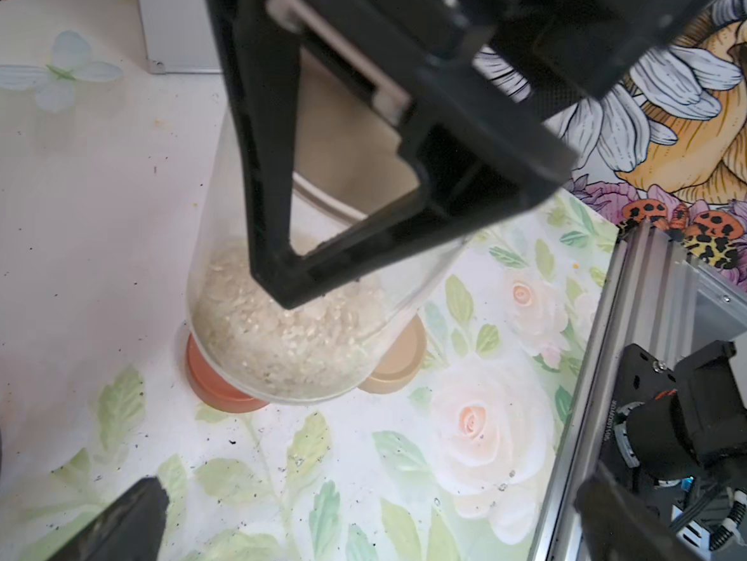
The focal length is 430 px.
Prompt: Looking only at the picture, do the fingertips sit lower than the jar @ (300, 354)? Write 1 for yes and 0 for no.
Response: 1

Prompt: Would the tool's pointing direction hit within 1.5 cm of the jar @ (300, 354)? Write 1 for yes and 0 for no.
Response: 0

